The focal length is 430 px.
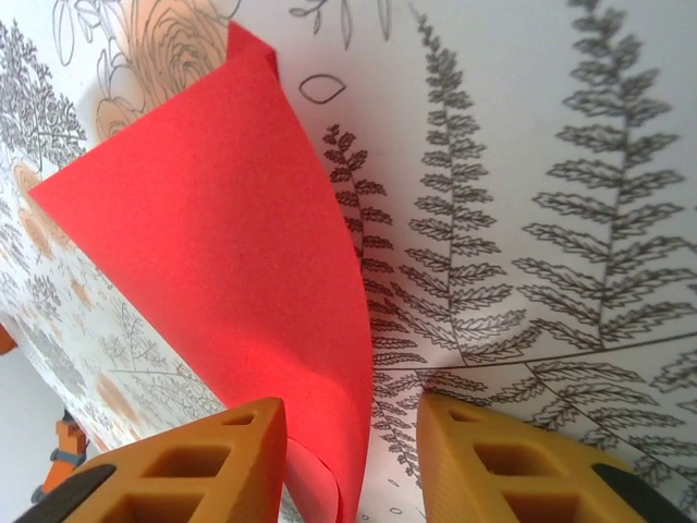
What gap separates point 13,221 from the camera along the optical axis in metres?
0.239

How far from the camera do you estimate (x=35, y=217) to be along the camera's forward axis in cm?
20.7

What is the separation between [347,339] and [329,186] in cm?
3.2

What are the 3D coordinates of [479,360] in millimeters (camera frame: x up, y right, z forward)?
(-18, 23, 77)

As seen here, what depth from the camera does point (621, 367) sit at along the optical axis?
61 millimetres

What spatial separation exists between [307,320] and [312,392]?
0.026m

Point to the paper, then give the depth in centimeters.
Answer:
[218,240], 9.4 centimeters

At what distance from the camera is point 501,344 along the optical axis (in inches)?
2.84

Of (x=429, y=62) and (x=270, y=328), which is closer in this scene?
(x=429, y=62)

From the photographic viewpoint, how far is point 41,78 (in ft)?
0.422

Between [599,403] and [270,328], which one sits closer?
[599,403]

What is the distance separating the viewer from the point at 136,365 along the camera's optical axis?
22.9cm

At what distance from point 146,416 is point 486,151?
0.959 feet

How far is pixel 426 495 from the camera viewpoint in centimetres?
8.0

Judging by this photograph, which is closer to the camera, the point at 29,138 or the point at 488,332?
the point at 488,332

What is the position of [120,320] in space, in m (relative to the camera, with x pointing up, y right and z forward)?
(-0.029, -0.111, 0.206)

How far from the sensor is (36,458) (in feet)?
2.732
